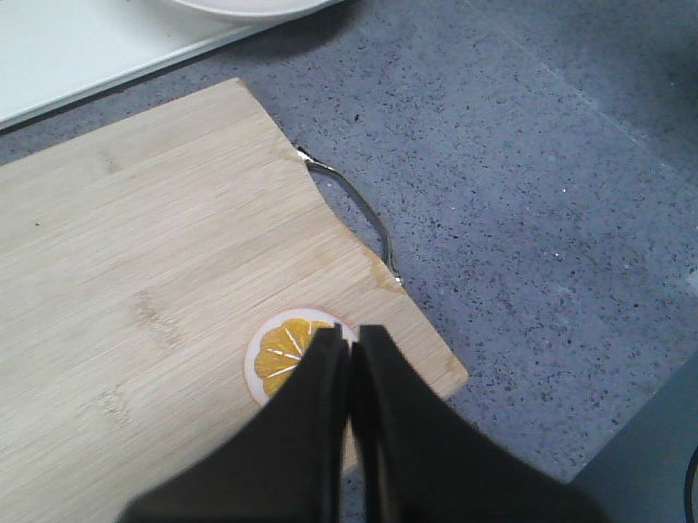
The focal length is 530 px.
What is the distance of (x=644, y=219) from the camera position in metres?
0.35

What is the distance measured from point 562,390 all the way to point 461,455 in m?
0.24

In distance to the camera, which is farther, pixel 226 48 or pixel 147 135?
pixel 226 48

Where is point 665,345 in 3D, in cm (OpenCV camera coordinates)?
(17.8, 6.1, 30.4)

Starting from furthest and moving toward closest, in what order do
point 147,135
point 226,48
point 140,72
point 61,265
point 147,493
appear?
point 226,48, point 140,72, point 147,135, point 61,265, point 147,493

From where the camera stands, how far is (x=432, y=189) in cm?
34.3

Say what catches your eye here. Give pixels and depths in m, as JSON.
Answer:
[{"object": "orange slice", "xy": [286, 350], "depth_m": 0.260}, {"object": "cutting board", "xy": [132, 282], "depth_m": 0.276}]

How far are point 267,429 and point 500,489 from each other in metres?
0.03

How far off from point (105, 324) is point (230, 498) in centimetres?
23.0

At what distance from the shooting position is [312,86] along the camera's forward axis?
1.238ft

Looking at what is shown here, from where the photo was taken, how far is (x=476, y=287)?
31.0 centimetres

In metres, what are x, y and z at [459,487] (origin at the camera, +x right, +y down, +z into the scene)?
(0.013, 0.029, 0.063)

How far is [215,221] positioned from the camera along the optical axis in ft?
0.98

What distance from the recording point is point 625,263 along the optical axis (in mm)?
329

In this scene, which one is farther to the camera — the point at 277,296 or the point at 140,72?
the point at 140,72

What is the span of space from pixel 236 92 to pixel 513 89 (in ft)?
0.66

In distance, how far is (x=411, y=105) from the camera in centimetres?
37.8

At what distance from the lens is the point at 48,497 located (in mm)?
225
